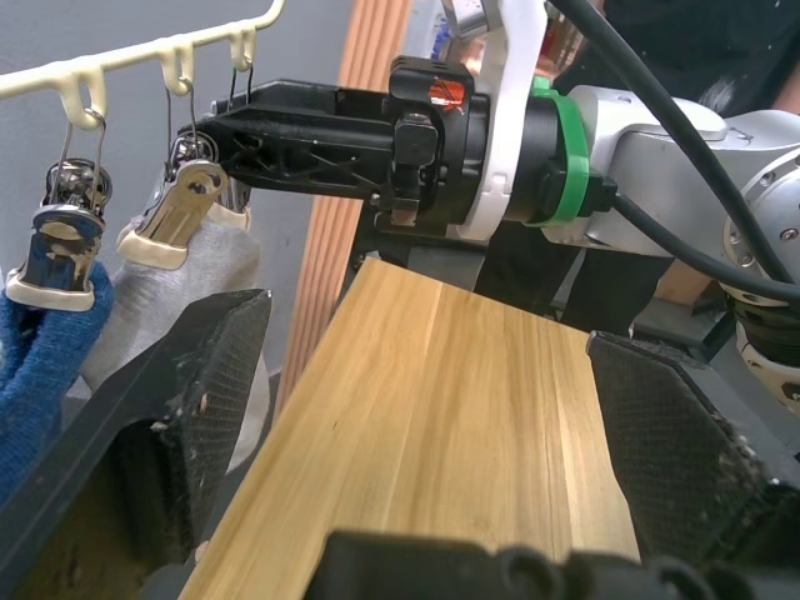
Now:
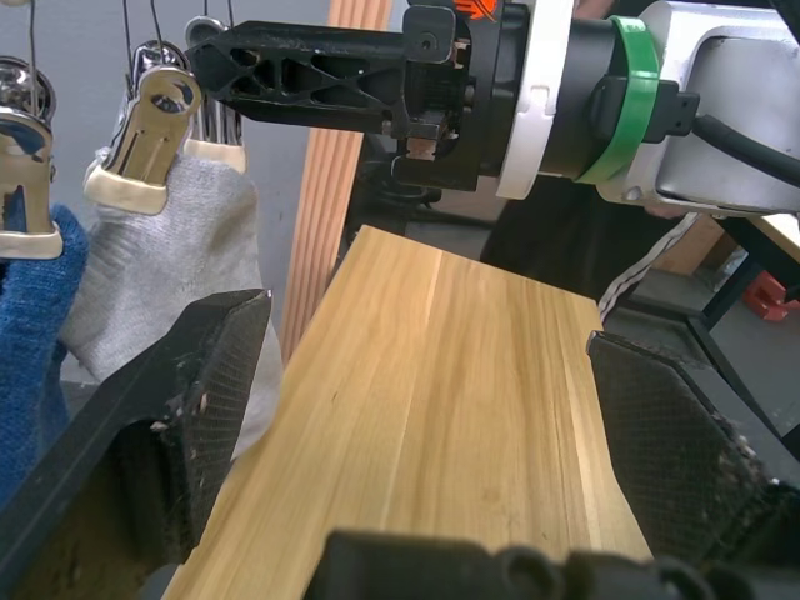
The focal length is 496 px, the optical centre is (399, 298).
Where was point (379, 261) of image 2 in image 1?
[381, 293]
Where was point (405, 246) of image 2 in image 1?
[407, 278]
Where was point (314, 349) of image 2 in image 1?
[317, 378]
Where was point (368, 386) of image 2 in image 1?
[367, 415]
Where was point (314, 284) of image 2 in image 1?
[318, 314]
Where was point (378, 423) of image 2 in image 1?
[376, 451]
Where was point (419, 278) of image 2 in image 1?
[419, 310]
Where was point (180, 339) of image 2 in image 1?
on the gripper
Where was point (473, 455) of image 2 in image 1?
[465, 484]
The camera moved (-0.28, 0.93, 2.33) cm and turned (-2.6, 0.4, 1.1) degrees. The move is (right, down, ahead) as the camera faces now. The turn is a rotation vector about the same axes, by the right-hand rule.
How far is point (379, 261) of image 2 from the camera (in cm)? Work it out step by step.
In image 1: (381, 293)
Lens distortion: small
Corrected for the turn = (381, 293) rotated by (2.6, -0.4, -1.1) degrees = (377, 271)
Shift in y = 271 − 261 = 10 px
Pixels from centre = 271 − 298 = -27 px
Depth = (focal length × move down − pixels from centre × move ahead) ÷ shift = (496 × 0.93 − (-27) × 2.33) ÷ 10 = (461.28 − (-62.91)) ÷ 10 = 524.19 ÷ 10 = 52.4 cm
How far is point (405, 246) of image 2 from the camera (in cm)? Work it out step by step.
In image 1: (407, 278)
Lens distortion: small
Corrected for the turn = (407, 278) rotated by (2.6, -0.4, -1.1) degrees = (403, 255)
Shift in y = 255 − 246 = 9 px, too small to triangulate
Estimated depth ≈ 56.4 cm
